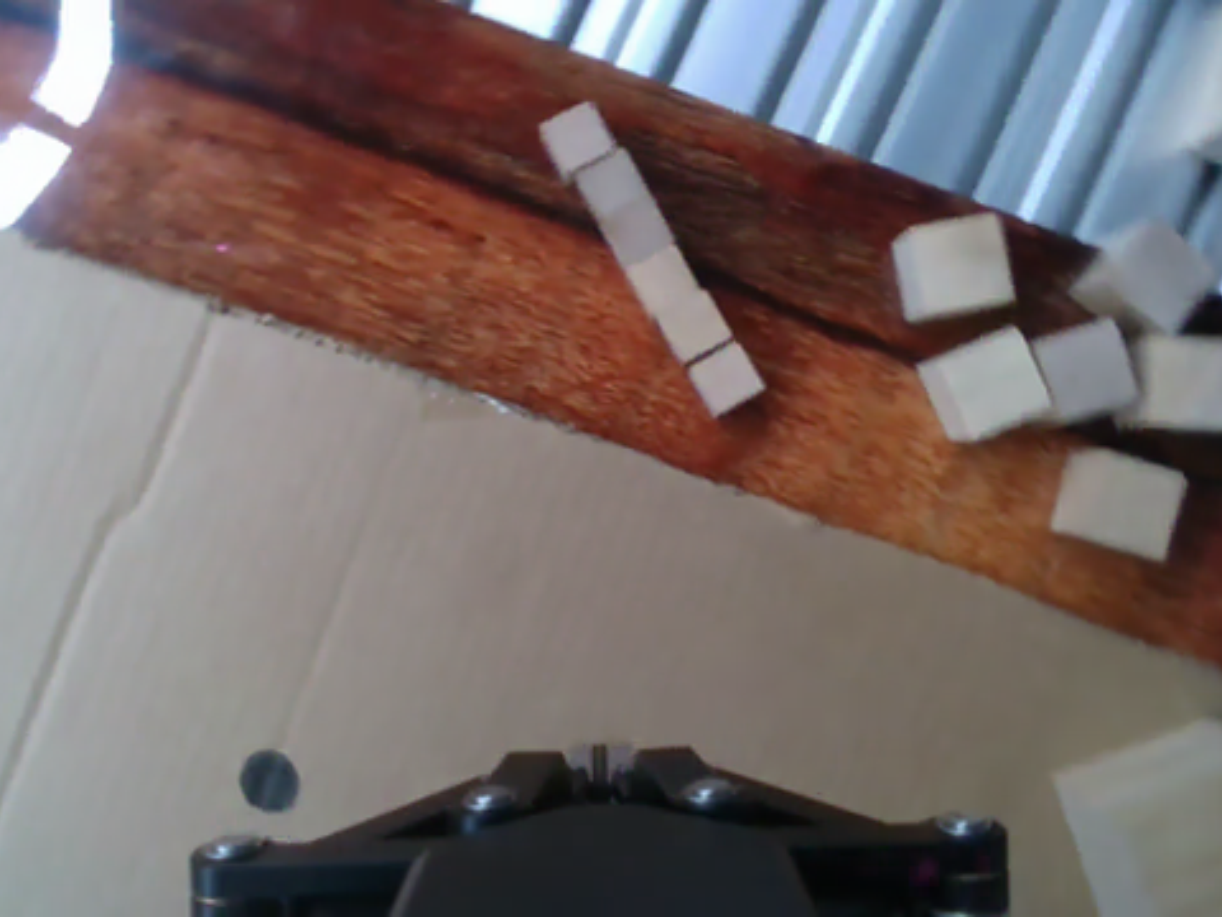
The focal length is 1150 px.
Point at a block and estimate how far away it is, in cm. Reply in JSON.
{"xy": [1118, 497], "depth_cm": 39.7}
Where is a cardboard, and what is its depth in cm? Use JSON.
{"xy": [174, 556], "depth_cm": 41.6}
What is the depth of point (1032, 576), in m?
0.424
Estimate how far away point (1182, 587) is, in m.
0.425
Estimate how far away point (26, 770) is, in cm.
41.5
